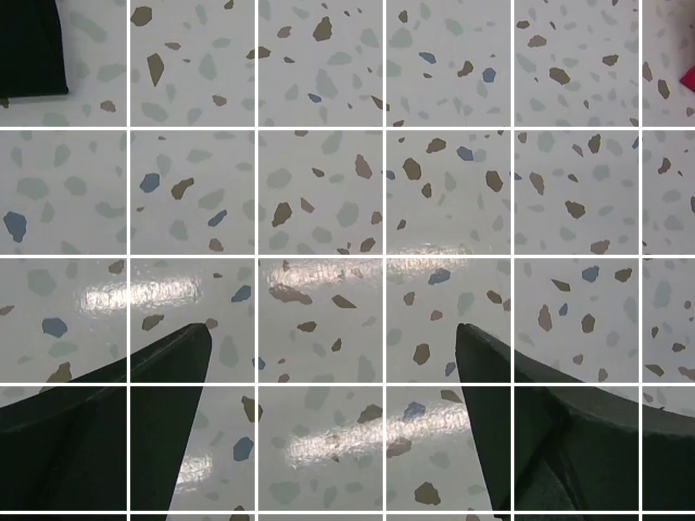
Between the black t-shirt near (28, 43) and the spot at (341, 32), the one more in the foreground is the black t-shirt near (28, 43).
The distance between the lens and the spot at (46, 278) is 0.277 meters.
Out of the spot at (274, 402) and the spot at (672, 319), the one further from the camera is the spot at (672, 319).
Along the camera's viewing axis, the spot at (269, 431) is 0.285 meters out.
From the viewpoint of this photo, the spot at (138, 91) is 0.311 meters away.
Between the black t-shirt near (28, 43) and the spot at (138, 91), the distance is 0.071 meters.
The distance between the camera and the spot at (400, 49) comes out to 0.358 meters.
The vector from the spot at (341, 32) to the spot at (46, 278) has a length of 0.290 meters.
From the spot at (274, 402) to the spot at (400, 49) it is 0.301 meters.
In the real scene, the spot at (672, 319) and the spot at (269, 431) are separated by 0.345 meters, point to point.
